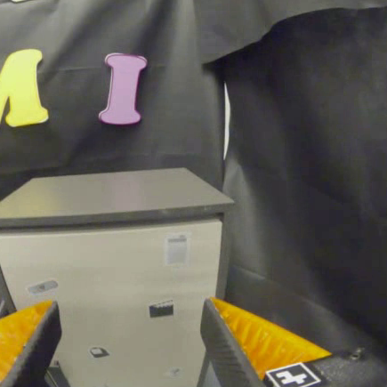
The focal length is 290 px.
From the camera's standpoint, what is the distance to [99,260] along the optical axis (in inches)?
13.20

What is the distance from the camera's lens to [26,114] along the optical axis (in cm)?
77.3

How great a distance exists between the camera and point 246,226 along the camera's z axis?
2.960 ft

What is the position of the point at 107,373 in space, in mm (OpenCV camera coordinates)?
(-132, 369, 392)

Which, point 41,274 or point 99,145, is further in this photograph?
point 99,145

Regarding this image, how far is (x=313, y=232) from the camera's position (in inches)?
25.54

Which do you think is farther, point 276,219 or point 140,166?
point 140,166

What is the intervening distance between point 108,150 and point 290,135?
0.566m

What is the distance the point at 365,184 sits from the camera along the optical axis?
19.15 inches

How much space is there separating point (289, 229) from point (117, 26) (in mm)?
901

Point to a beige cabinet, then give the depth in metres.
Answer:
(112,313), 0.359 metres

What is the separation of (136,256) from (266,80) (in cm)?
61.0

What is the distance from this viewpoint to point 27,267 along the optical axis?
311mm

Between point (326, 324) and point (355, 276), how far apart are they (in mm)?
194

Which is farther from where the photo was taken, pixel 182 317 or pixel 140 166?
pixel 140 166

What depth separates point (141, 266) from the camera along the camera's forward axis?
1.157 feet

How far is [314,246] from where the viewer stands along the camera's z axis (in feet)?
2.128

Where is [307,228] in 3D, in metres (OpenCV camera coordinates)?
(0.286, 0.096, 0.667)
